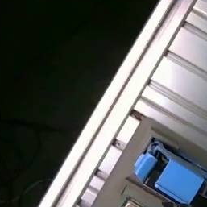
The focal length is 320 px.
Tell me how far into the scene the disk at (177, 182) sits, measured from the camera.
Approximately 0.20 m.
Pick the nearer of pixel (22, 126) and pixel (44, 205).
Pixel (44, 205).
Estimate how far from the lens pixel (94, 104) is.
Approximately 1.22 m.
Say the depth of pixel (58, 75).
Approximately 1.24 m.
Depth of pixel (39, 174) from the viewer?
Approximately 1.25 m.
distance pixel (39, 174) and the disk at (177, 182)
Approximately 1.11 m.
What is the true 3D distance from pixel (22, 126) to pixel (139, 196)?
Approximately 0.97 m.
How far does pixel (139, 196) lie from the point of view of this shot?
Approximately 0.35 m.
